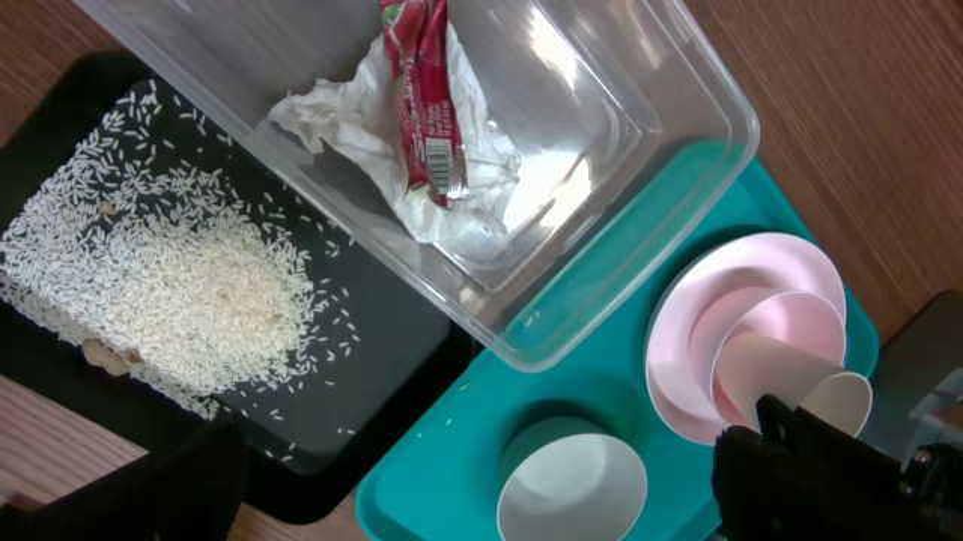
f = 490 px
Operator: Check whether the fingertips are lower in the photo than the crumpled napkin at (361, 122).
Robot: yes
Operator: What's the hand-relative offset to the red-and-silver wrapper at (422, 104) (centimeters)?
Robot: 3.4 to the left, 3.6 up and 21.5 forward
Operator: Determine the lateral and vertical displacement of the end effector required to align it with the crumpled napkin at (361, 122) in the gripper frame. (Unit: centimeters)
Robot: 6.5 to the left and 3.0 up
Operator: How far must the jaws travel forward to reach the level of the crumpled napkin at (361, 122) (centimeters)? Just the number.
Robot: 19.7
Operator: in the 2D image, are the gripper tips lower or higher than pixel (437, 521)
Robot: higher
